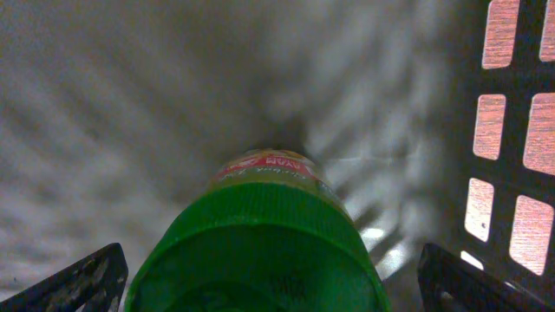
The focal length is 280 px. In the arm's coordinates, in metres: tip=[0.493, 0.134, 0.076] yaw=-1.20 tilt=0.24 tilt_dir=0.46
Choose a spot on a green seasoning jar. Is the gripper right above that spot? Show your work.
Green seasoning jar: at (258, 251)
Going straight down, the gripper lands at: (277, 202)
Offset right in the image ≈ -0.003 m
Offset up in the image ≈ 0.016 m (measured in the arm's xy plane; from this camera angle, the point appears below the landing spot)
Image right, in the arm's axes = (cos(yaw), sin(yaw)) = (cos(-1.20), sin(-1.20)) = (0.362, -0.932)
Image up, in the arm's axes = (-sin(yaw), cos(yaw)) = (0.932, 0.362)
Move = offset right × image right + offset up × image up = -0.003 × (0.362, -0.932) + 0.016 × (0.932, 0.362) = (0.014, 0.009) m
New position = tip + move = (0.493, 0.134) + (0.014, 0.009) = (0.507, 0.143) m
Length of the move = √(0.014² + 0.009²) = 0.017 m
Lined up (within 0.02 m)? 0.017 < 0.02, so yes
